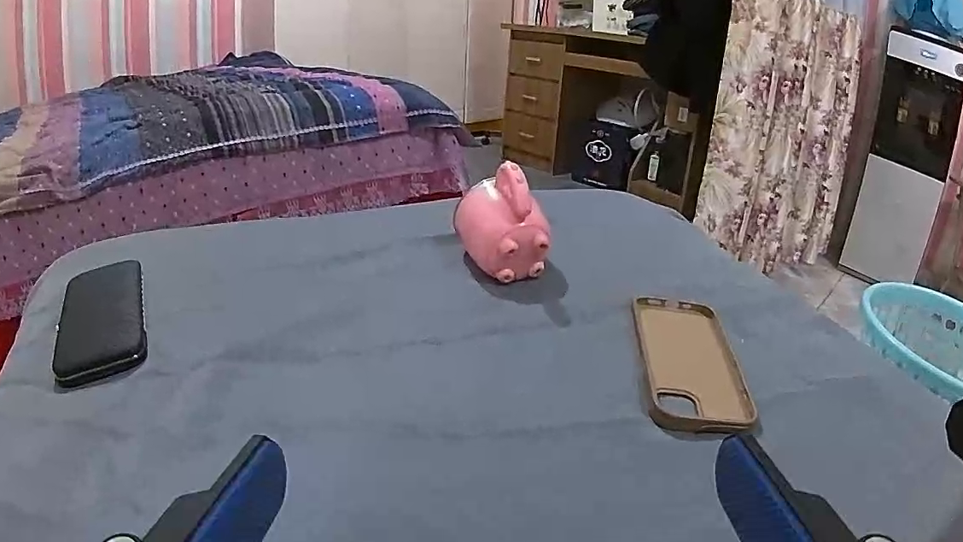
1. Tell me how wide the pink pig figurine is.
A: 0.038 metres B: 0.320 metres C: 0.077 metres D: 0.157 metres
C
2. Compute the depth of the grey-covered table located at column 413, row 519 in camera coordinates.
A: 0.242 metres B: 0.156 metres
A
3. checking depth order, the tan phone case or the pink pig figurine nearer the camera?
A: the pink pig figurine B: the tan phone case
B
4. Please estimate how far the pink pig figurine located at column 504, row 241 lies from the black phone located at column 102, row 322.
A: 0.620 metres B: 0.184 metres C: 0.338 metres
C
